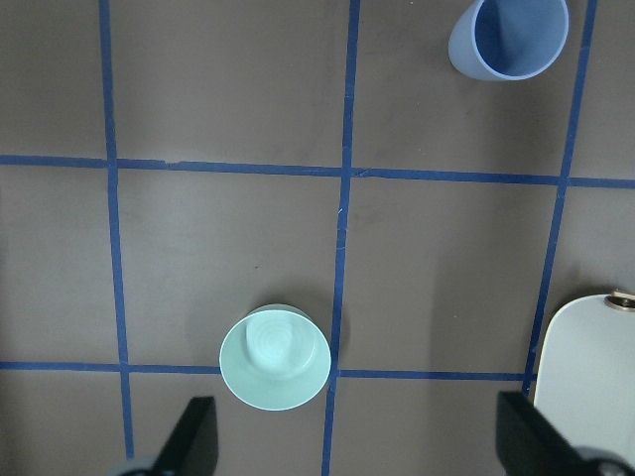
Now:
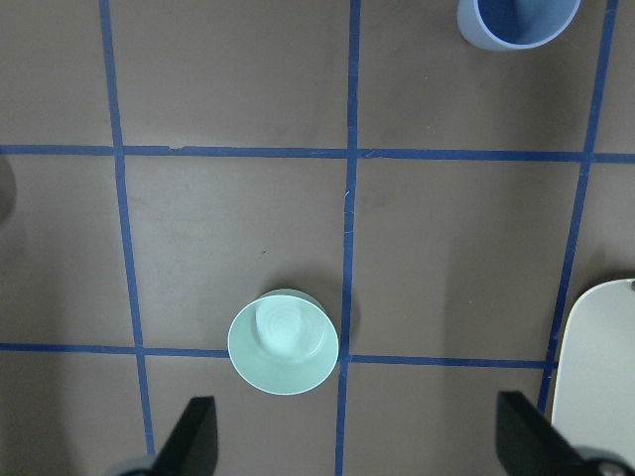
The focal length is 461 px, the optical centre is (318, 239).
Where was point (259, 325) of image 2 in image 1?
[249, 341]
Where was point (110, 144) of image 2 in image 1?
[104, 157]
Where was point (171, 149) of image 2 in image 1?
[166, 163]
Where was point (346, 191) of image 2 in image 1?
[339, 209]
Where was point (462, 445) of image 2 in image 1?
[446, 458]
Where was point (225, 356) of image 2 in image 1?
[214, 372]
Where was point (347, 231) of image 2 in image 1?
[339, 247]
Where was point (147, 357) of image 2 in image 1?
[132, 374]
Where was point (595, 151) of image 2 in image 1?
[571, 175]
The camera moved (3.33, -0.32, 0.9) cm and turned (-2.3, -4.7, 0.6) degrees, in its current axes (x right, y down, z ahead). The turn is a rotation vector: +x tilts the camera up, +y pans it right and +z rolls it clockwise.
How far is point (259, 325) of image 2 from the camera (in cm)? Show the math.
Same point in image 1: (249, 341)
Lens distortion: small
With the camera's turn undone = (249, 341) rotated by (2.3, 4.7, -0.6) degrees = (289, 321)
Shift in x = 289 - 259 = 30 px
Pixels from centre = 289 - 318 = -29 px
Depth = (focal length × move right - pixels from centre × move ahead) / shift = (461 × 3.33 - (-29) × 0.9) / 30 = (1535.13 - (-26.1)) / 30 = 1561.23 / 30 = 52.0 cm
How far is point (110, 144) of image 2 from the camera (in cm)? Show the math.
Same point in image 1: (104, 157)
Lens distortion: small
With the camera's turn undone = (104, 157) rotated by (2.3, 4.7, -0.6) degrees = (146, 143)
Shift in x = 146 - 110 = 36 px
Pixels from centre = 146 - 318 = -172 px
Depth = (focal length × move right - pixels from centre × move ahead) / shift = (461 × 3.33 - (-172) × 0.9) / 36 = (1535.13 - (-154.8)) / 36 = 1689.93 / 36 = 46.9 cm
